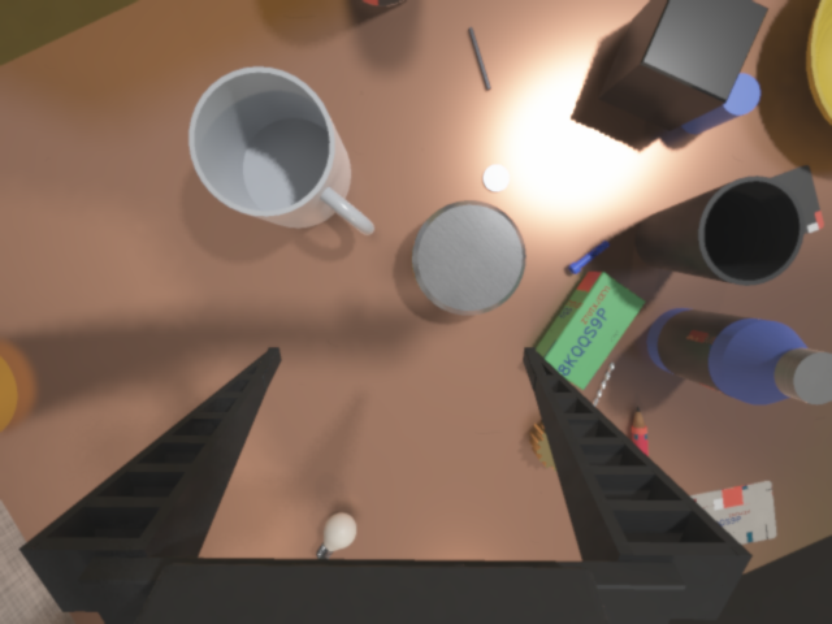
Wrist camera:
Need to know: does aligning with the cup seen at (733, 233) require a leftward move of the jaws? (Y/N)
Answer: N
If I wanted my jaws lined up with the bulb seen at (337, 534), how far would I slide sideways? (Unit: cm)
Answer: left by 5.8
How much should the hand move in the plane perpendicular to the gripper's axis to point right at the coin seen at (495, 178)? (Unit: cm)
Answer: right by 6.6; up by 3.2
